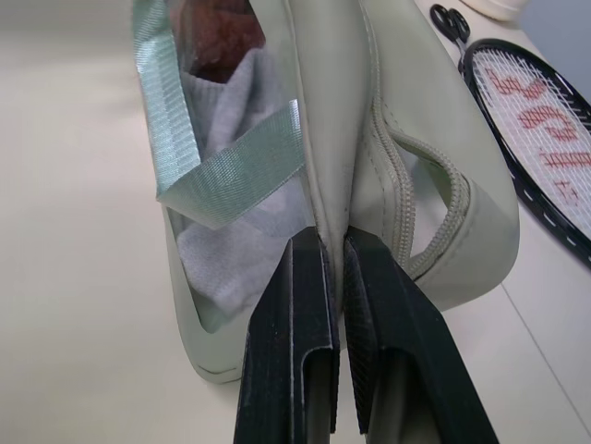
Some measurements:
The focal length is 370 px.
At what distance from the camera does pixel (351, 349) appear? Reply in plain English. About 0.076 m from the camera.
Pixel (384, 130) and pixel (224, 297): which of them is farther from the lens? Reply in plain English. The farther one is pixel (224, 297).
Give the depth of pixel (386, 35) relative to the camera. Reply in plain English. Its depth is about 0.137 m.
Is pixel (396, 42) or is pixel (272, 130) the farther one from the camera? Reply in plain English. Pixel (396, 42) is the more distant one.
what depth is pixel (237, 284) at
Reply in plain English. I'd say 0.199 m.
